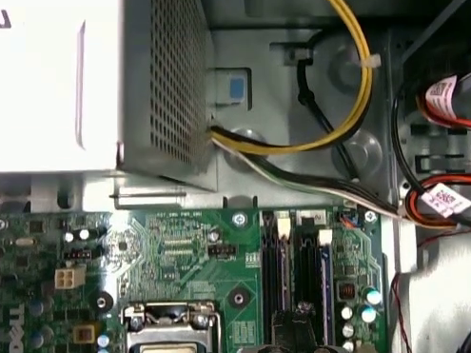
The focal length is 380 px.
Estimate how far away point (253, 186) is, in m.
0.220
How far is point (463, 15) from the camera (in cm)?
15.3
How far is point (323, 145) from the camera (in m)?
0.176
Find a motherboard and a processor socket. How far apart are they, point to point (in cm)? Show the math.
Motherboard: at (86, 303), depth ≈ 20.4 cm
Processor socket: at (168, 331), depth ≈ 19.9 cm
Offset across the image ≈ 4.9 cm
Depth offset = 20.4 − 19.9 = 0.5 cm
Straight-line distance = √(offset across the image² + depth offset²) = √(4.9² + 0.5²) = 4.9 cm
